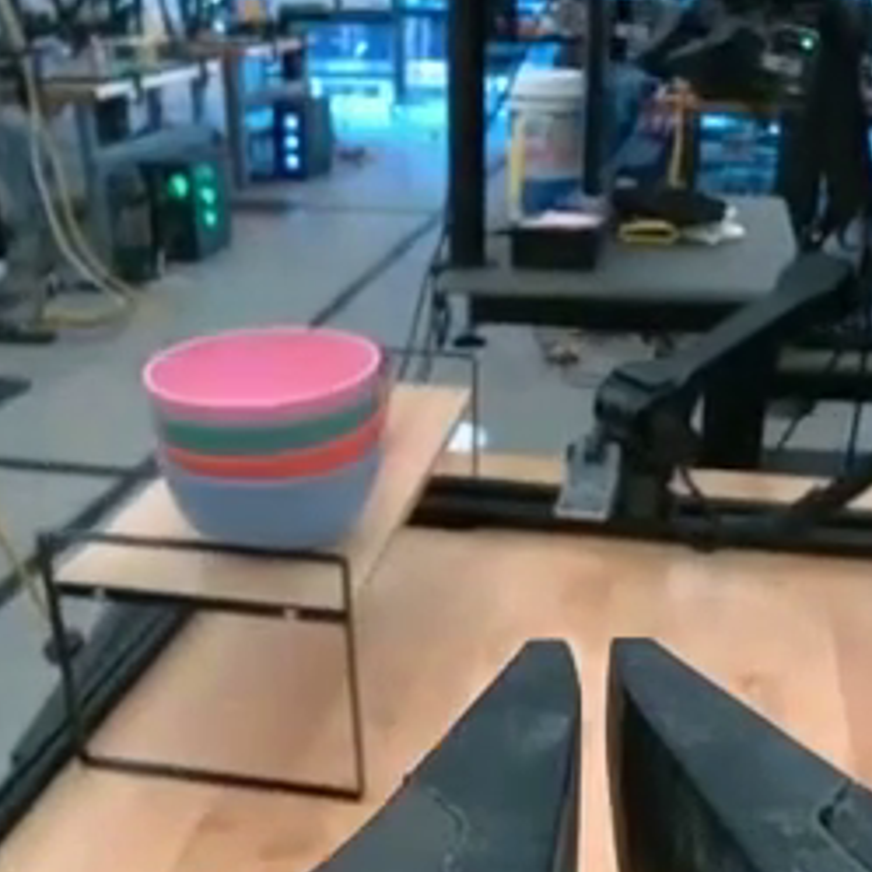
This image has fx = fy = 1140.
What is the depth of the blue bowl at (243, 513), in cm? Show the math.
True size ≈ 11.6 cm
Opposite edges: (181, 504), (367, 498)
Apparent size = sqrt((367 - 181)^2 + (504 - 498)^2) = 186 px
Distance = focal length * true size / apparent size = 1140 * 11.6 / 186 = 71.1 cm
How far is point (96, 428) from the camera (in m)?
3.281
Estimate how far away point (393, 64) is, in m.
5.439
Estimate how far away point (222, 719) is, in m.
0.816
